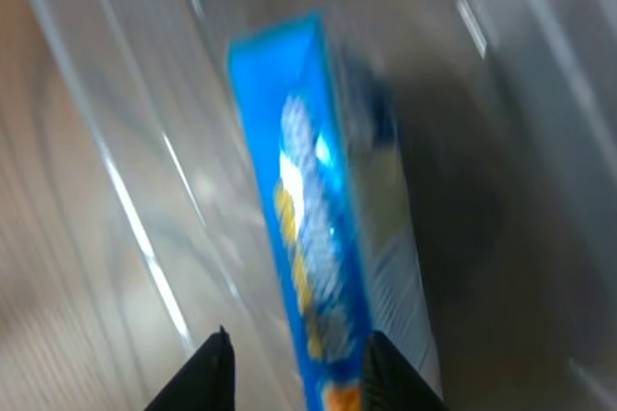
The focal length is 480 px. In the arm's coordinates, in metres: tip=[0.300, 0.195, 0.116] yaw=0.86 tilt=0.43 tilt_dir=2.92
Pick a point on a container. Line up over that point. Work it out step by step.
Container: pixel (595, 261)
Going straight down, the gripper lands at: (356, 256)
Gap right in the picture ≈ 0.099 m
Gap up in the picture ≈ 0.002 m
Picture right, in the arm's axes = (cos(yaw), sin(yaw)) = (cos(0.86), sin(0.86)) = (0.652, 0.758)
Picture up, in the arm's axes = (-sin(yaw), cos(yaw)) = (-0.758, 0.652)
Move = gap right × picture right + gap up × picture up = 0.099 × (0.652, 0.758) + 0.002 × (-0.758, 0.652) = (0.063, 0.076) m
New position = tip + move = (0.300, 0.195) + (0.063, 0.076) = (0.363, 0.271) m
Length of the move = √(0.063² + 0.076²) = 0.099 m
Already lined up (within 0.02 m)? 0.099 ≥ 0.02, so no
